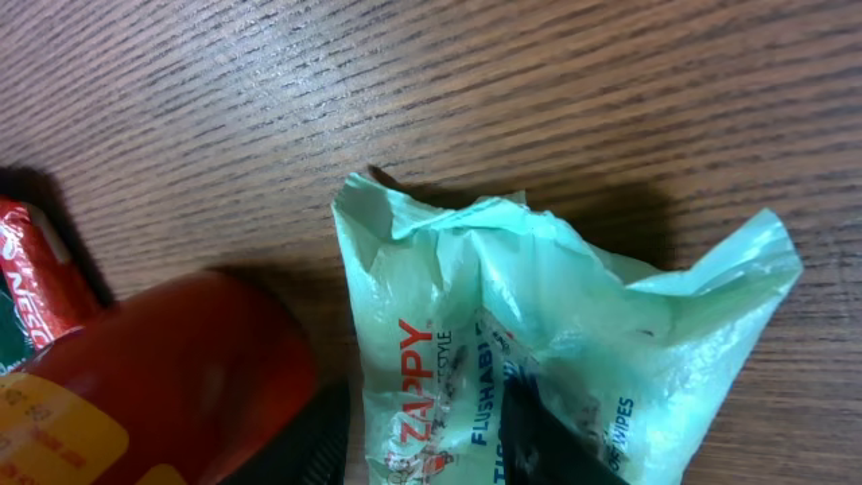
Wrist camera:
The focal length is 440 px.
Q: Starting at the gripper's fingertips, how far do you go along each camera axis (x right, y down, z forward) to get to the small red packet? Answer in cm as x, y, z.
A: (-12.6, -1.7, 5.0)
